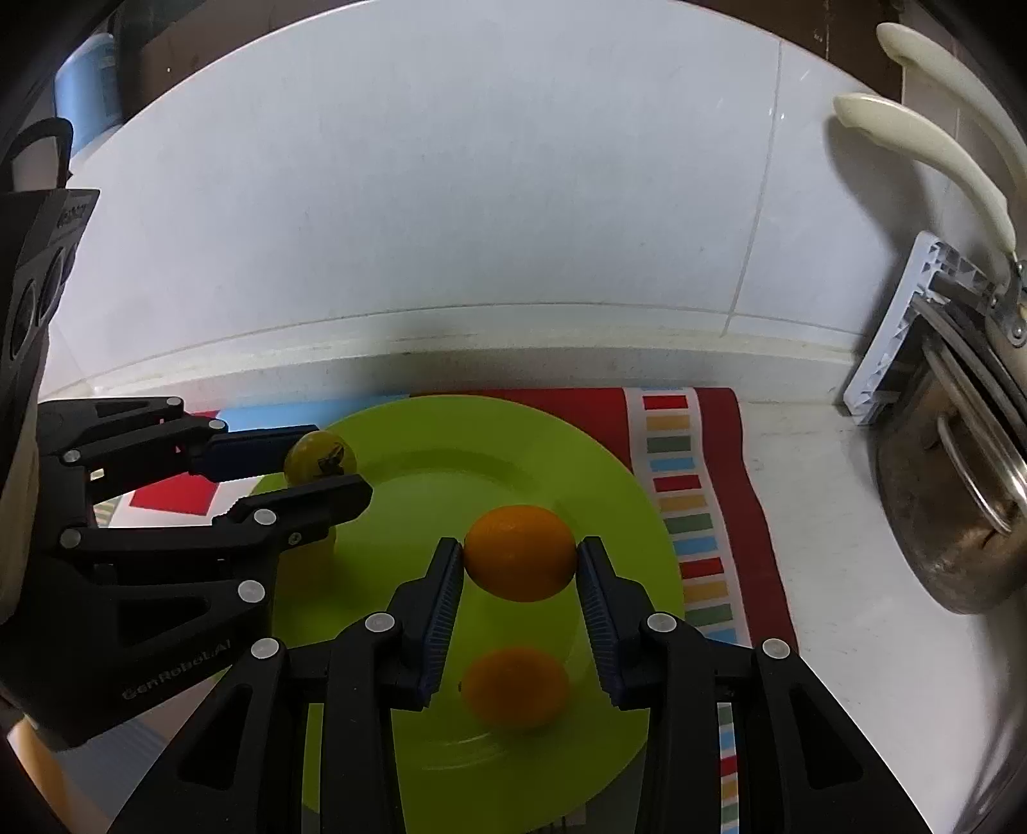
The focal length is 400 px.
> Suppose the bigger orange @ (518,551) got nudged directly away from the small yellow fruit @ (319,453). Would it move to the right or left in the image?
Right
> After swapping the positions of the small yellow fruit @ (319,453) and the bigger orange @ (518,551) in an editor, which side of the bigger orange @ (518,551) is the small yellow fruit @ (319,453) on, right or left?
Right
